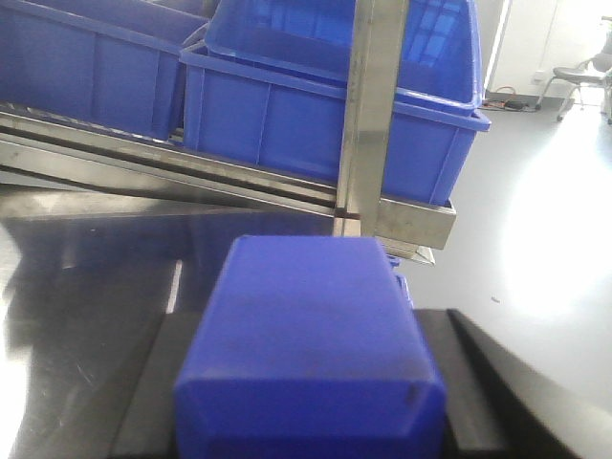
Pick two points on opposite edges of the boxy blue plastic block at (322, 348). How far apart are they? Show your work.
Real span ≈ 3.8 cm
Edges: (190, 348), (426, 348)
Span in pixels = 426 - 190 = 236 px
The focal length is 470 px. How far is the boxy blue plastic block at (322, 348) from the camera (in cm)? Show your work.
Distance from the camera = focal length · real span / span in pixels = 470 · 3.8 / 236 = 7.6 cm
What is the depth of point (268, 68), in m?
0.707
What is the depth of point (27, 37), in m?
0.741
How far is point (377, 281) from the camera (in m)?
0.094
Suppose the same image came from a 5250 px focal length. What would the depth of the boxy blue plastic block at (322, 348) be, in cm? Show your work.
Distance from the camera = focal length · real span / span in pixels = 5250 · 3.8 / 236 = 84.5 cm
